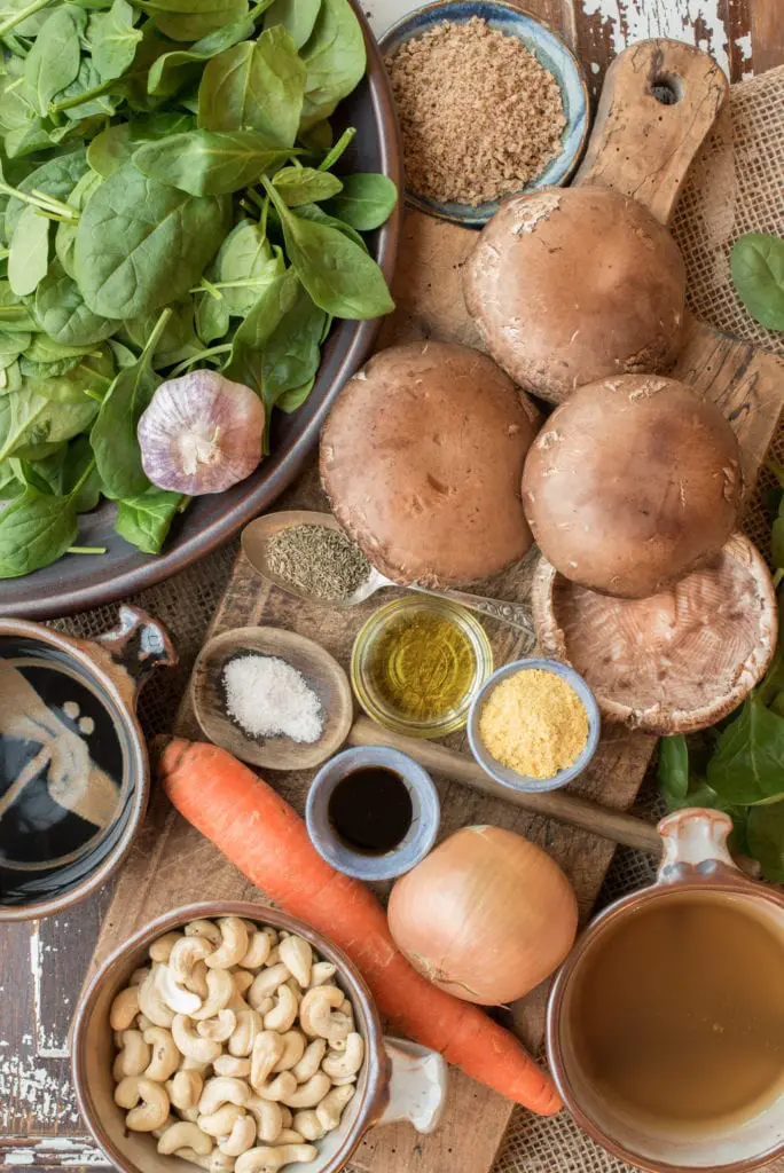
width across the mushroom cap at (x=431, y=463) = 9.7 cm
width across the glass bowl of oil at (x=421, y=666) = 6.1 cm
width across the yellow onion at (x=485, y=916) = 7.6 cm
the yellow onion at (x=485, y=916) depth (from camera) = 61.6 cm
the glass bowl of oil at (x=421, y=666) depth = 67.1 cm
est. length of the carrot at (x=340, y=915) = 22.5 cm
